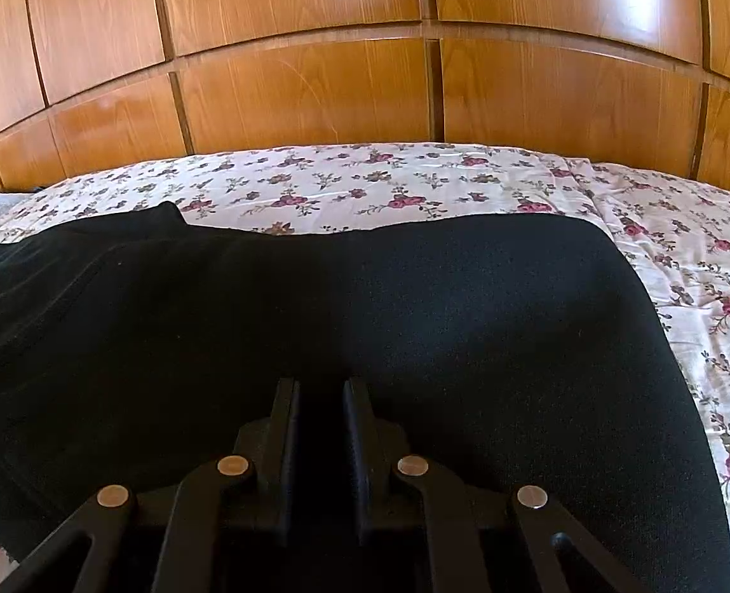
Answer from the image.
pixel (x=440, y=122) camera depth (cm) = 48.1
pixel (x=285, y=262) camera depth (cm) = 16.9
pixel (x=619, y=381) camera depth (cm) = 11.4
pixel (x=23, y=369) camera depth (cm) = 12.3
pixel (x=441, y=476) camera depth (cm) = 7.3
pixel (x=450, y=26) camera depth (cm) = 40.2
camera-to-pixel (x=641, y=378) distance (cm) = 11.2
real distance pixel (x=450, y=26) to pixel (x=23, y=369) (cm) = 54.2
